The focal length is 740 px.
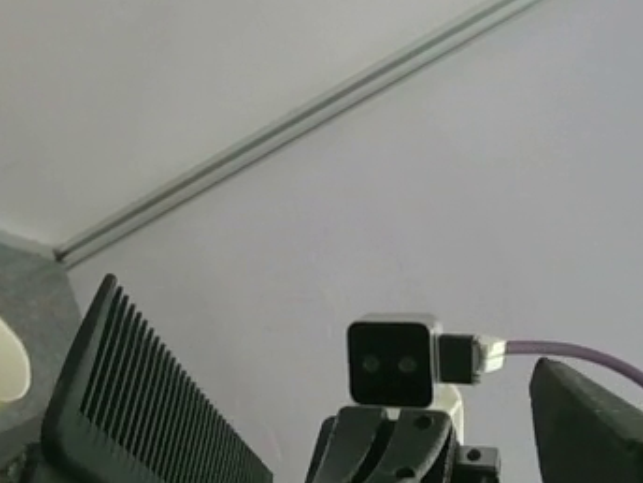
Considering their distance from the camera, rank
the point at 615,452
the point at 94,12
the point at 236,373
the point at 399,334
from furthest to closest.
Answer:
the point at 236,373 > the point at 94,12 > the point at 399,334 > the point at 615,452

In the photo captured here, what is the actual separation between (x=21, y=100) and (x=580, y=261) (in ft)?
2.069

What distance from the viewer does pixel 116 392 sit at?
128 millimetres

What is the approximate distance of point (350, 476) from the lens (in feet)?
0.875

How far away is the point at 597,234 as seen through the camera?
2.790 feet

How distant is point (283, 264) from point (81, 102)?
0.318m

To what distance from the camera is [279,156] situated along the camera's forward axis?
0.991 m

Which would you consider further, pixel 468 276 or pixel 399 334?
pixel 468 276

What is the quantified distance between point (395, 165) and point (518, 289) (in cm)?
22.2

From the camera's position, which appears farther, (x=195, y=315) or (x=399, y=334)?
(x=195, y=315)

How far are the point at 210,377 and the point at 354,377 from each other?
0.627 meters

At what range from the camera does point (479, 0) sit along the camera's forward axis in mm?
937

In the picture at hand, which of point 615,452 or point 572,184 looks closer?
point 615,452

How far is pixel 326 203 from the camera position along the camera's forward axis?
958 mm

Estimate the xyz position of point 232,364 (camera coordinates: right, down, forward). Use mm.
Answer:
(-114, 158, 940)

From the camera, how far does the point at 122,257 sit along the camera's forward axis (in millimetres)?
1024

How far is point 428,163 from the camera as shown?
93.0cm

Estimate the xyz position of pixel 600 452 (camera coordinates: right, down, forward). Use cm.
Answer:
(4.2, 3.2, 10.8)

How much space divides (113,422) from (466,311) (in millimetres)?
778

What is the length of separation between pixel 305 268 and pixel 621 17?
50.0 centimetres

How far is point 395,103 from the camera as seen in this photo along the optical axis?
96.0 centimetres

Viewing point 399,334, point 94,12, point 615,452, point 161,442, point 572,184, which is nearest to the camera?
point 615,452

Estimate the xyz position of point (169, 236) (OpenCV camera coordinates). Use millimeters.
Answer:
(-207, -5, 1011)
